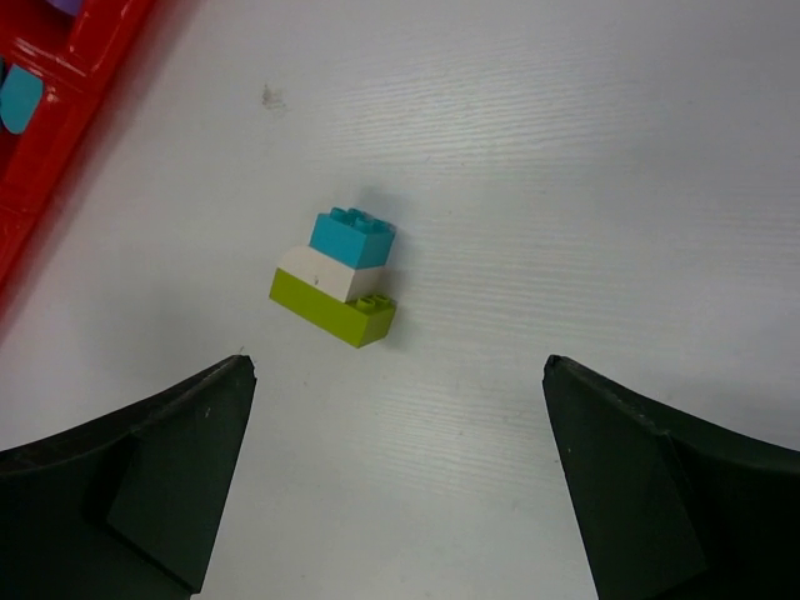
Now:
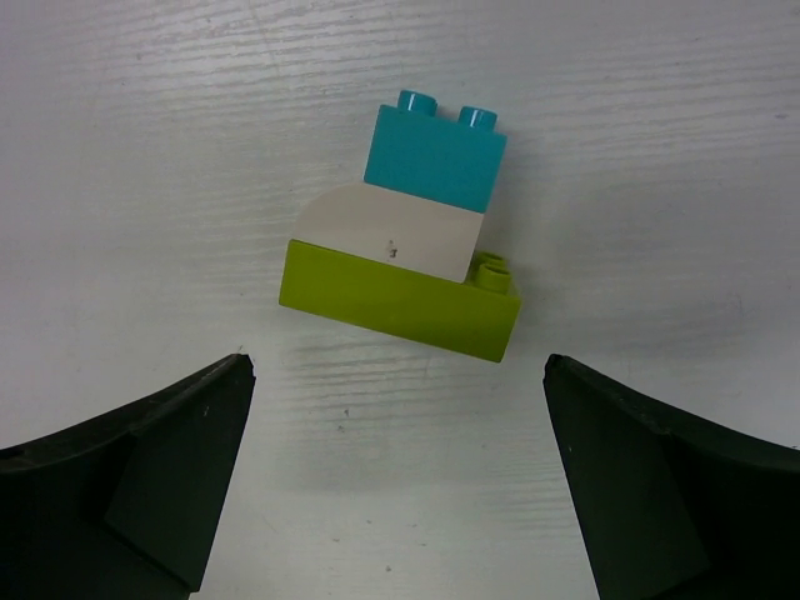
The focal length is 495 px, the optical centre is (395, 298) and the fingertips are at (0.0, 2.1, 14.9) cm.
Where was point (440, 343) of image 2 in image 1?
[333, 333]
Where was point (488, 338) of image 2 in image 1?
[353, 334]
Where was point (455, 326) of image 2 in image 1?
[339, 325]
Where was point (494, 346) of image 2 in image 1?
[355, 340]
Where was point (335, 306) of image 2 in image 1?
[290, 303]
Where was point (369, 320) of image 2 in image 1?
[303, 313]
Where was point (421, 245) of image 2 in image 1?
[328, 280]
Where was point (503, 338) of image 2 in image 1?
[359, 336]
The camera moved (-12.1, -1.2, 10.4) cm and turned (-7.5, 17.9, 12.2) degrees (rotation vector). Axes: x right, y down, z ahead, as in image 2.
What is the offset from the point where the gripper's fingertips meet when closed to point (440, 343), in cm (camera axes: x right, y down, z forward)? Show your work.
Same point in image 1: (333, 333)
Lens distortion: small
With the camera's turn undone = (333, 333) rotated by (7.5, -17.9, -12.2) degrees = (168, 299)
Parallax in x = 168 - 440 = -272 px
Pixels from centre = 168 - 395 = -227 px
Depth = (focal length × move right - pixels from centre × move ahead) / parallax = (495 × (-12.1) - (-227) × 10.4) / (-272) = (-5989.5 - (-2360.8)) / (-272) = -3628.7 / (-272) = 13.3 cm
Right of the camera = (x - centre x) × depth / focal length = (440 - 395) × 13.3 / 495 = 1.2 cm
Down from the camera = (y - centre y) × depth / focal length = (343 - 298) × 13.3 / 495 = 1.2 cm
Offset = (right, down, depth) - fingertips = (1.2, 1.2, 13.3) - (0.0, 2.1, 14.9) = (1.2, -0.9, -1.6) cm
Would the fingertips close on that exact spot? maybe
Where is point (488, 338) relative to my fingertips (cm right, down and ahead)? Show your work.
Same point in image 1: (353, 334)
Lens distortion: small
With the camera's turn undone = (353, 334) rotated by (7.5, -17.9, -12.2) degrees = (191, 295)
Parallax in x = 191 - 488 = -297 px
Pixels from centre = 191 - 395 = -204 px
Depth = (focal length × move right - pixels from centre × move ahead) / parallax = (495 × (-12.1) - (-204) × 10.4) / (-297) = (-5989.5 - (-2121.6)) / (-297) = -3867.9 / (-297) = 13.0 cm
Right of the camera = (x - centre x) × depth / focal length = (488 - 395) × 13.0 / 495 = 2.4 cm
Down from the camera = (y - centre y) × depth / focal length = (338 - 298) × 13.0 / 495 = 1.1 cm
Offset = (right, down, depth) - fingertips = (2.4, 1.1, 13.0) - (0.0, 2.1, 14.9) = (2.4, -1.0, -1.9) cm
Would the fingertips close on that exact spot? no
